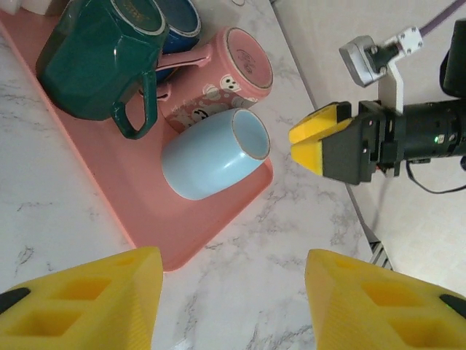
If something is placed just right of the dark green mug at x=100, y=52 in the picture, is it on the side of the dark green mug at x=100, y=52 that faces the pink cartoon mug at x=228, y=74?
a: no
b: yes
b

As the camera sees it, on which side, right or left, is the dark green mug at x=100, y=52 free to be touched without a sideways swipe also catching the blue mug at x=226, y=146?
a: left
b: right
a

